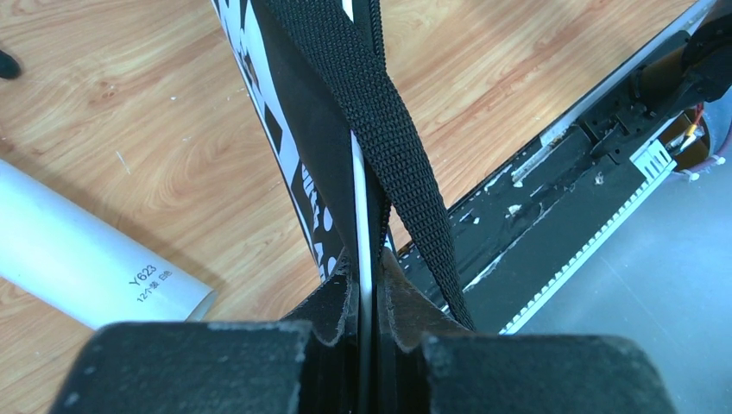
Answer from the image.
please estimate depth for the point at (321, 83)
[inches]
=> 4.4 inches
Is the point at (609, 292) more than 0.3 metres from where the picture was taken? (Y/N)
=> Y
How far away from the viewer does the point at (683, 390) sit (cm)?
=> 38.9 centimetres
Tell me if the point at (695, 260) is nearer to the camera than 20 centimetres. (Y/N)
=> N
